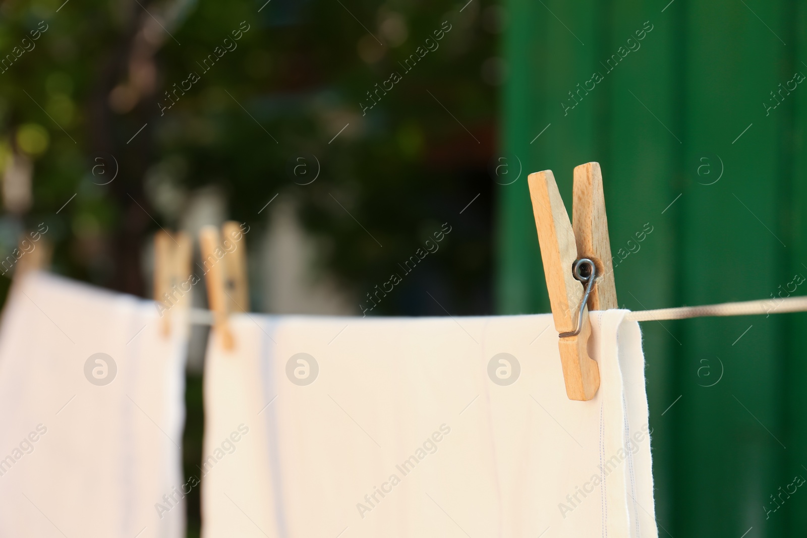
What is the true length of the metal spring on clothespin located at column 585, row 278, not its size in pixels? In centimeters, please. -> ~2.4 cm
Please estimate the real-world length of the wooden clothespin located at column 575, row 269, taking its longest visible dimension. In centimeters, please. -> ~7.0 cm
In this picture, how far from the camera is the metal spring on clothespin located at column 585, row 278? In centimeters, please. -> ~28.6 cm
